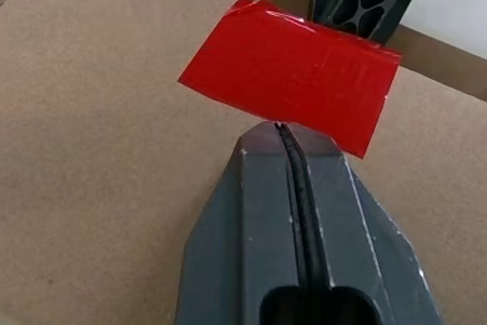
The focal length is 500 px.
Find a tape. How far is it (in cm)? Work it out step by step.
Location: (292, 76)
Edge pixels: (207, 37), (382, 106)
Span in the image = sqrt((382 - 207)^2 + (106 - 37)^2) = 188 px
True span: about 4.4 cm
Distance from the camera = focal length * true span / span in the image = 500 * 4.4 / 188 = 11.7 cm
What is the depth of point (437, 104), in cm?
11.5
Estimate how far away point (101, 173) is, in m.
0.10
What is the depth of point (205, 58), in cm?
11.5
